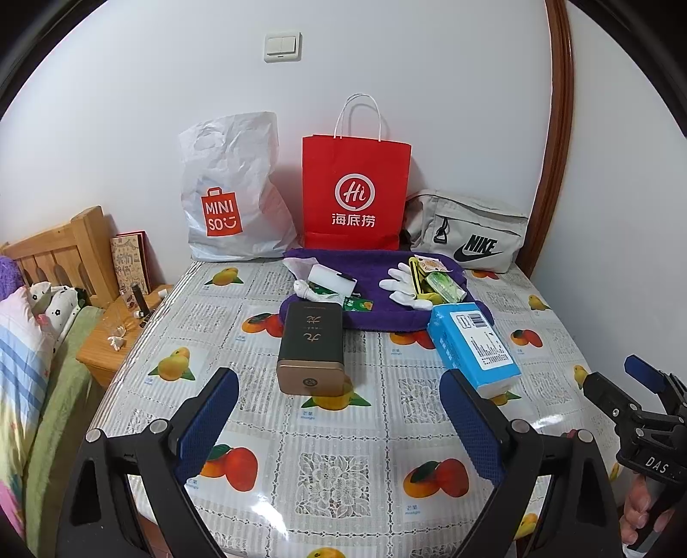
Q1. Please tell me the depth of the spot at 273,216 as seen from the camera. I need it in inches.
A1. 20.6 in from the camera.

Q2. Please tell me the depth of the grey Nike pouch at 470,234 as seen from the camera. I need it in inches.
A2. 22.4 in from the camera.

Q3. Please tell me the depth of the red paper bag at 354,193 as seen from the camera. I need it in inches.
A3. 21.2 in from the camera.

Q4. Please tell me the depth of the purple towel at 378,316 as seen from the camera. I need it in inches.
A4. 16.3 in from the camera.

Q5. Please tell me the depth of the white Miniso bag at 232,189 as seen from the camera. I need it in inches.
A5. 17.6 in from the camera.

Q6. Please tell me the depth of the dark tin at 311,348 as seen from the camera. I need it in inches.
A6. 12.5 in from the camera.

